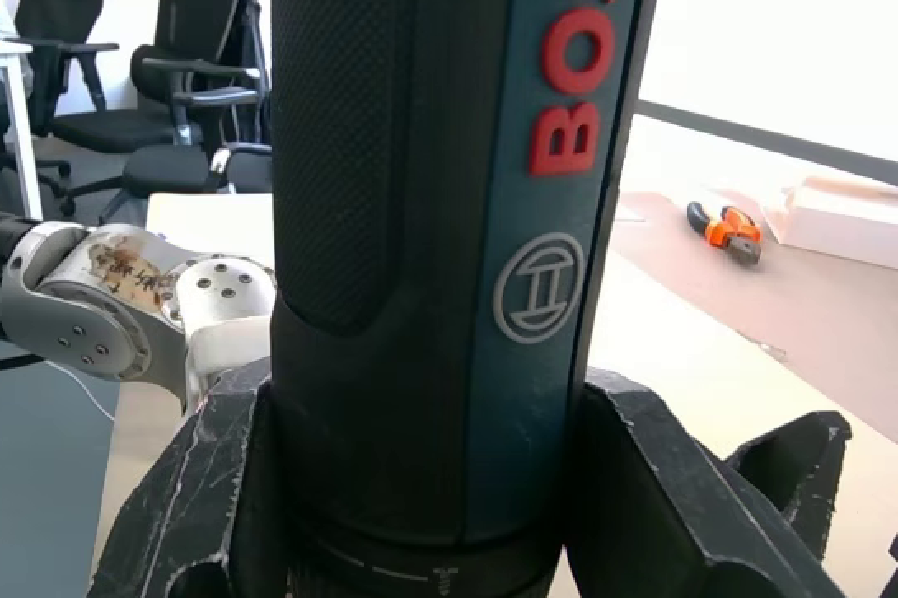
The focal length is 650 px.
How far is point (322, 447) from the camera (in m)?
0.07
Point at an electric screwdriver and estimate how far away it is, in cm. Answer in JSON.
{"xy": [460, 53], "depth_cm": 5.3}
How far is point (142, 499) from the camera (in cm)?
6.3
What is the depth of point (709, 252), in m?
0.58
